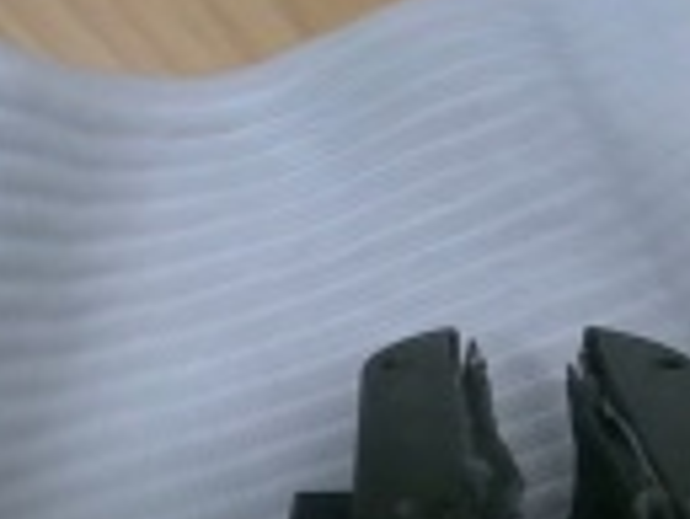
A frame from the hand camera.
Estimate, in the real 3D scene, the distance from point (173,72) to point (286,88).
around 1.1 centimetres
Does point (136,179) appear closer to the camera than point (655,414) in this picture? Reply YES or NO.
NO
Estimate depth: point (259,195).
around 11.1 centimetres
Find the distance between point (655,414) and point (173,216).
around 4.9 centimetres
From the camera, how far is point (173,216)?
around 11.0 centimetres
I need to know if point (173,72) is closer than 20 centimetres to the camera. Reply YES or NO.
YES
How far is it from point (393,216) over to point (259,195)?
around 1.3 centimetres
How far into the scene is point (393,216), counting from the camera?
around 10.9 centimetres
